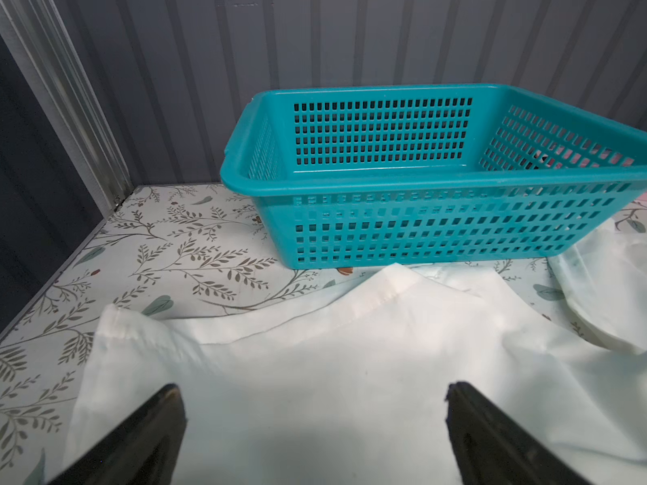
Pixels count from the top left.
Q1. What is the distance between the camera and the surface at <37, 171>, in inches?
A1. 12.1 in from the camera.

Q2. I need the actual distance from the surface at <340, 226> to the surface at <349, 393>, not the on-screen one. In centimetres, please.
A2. Roughly 11.7 cm.

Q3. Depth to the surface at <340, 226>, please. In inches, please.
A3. Maybe 9.1 in.

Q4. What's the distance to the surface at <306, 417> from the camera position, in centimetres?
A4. 17.1 cm from the camera.

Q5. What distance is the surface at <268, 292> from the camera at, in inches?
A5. Its depth is about 9.6 in.

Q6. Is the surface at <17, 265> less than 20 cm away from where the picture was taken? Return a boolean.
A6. false

